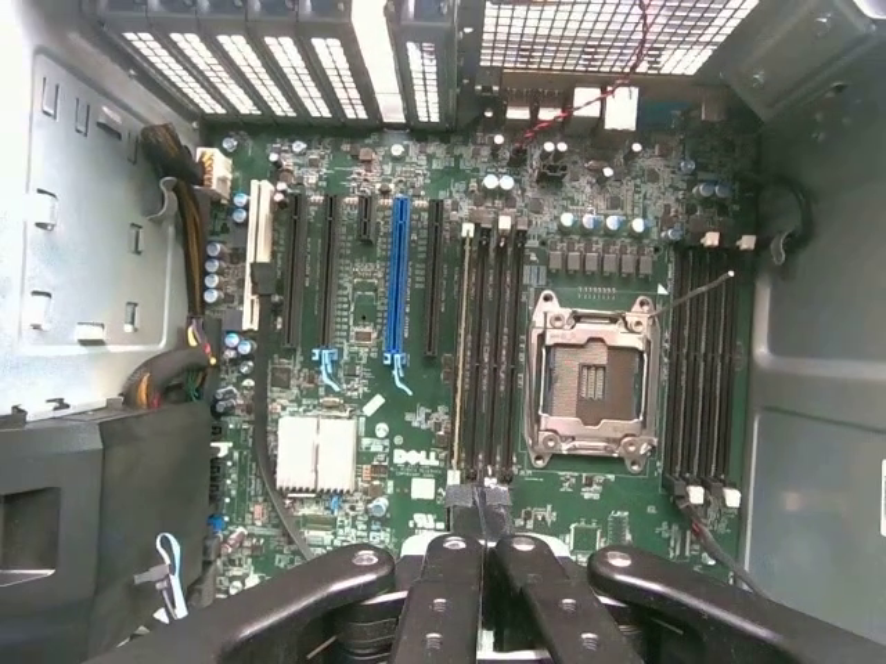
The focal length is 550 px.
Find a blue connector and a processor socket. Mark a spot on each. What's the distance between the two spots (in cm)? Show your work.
Blue connector: pixel (398, 270), depth ≈ 31.3 cm
Processor socket: pixel (591, 360), depth ≈ 31.6 cm
Gap across the image ≈ 12.3 cm
Depth gap = 31.6 - 31.3 = 0.3 cm
Total distance = √(gap across the image² + depth gap²) = √(12.3² + 0.3²) = 12.3 cm
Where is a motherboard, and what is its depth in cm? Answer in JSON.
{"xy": [487, 324], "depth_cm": 31.9}
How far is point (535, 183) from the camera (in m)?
0.320
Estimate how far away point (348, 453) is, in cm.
31.4
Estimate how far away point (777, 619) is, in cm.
8.2
